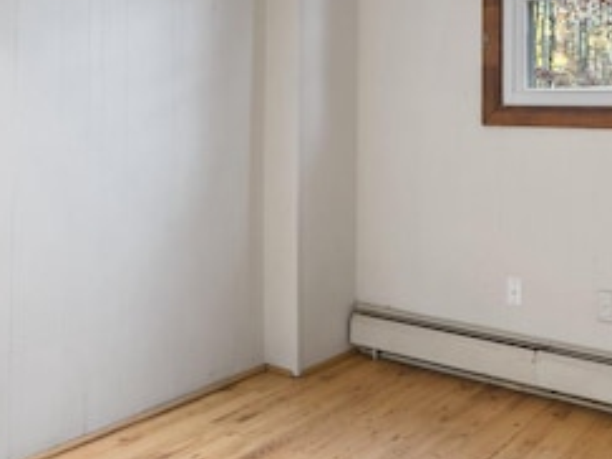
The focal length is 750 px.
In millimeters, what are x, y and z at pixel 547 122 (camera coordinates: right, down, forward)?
(1020, -449, 3009)

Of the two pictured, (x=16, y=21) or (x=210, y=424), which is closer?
(x=16, y=21)

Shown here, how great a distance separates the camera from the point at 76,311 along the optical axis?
9.58ft

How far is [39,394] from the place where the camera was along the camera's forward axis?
2.85 meters

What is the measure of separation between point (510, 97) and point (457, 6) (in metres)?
0.49

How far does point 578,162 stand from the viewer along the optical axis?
9.68 feet

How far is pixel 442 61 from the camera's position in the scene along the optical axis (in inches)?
131

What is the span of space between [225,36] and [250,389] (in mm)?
1537

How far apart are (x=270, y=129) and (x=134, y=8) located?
859 millimetres

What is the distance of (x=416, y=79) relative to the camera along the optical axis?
344 centimetres

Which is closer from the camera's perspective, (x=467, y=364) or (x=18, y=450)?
(x=18, y=450)

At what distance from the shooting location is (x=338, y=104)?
3584 millimetres

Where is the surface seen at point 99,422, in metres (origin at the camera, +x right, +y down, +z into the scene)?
(-0.74, 0.69, 3.05)

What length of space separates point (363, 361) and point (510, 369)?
2.52ft

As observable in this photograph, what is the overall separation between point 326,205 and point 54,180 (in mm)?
1265

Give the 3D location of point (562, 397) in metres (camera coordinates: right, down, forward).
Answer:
(1.07, 0.68, 3.10)

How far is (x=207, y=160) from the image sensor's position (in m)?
3.30

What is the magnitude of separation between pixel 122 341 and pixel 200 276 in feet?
1.39

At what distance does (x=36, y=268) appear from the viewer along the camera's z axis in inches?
110

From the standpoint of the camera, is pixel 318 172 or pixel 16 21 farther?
pixel 318 172

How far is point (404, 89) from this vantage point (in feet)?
11.5
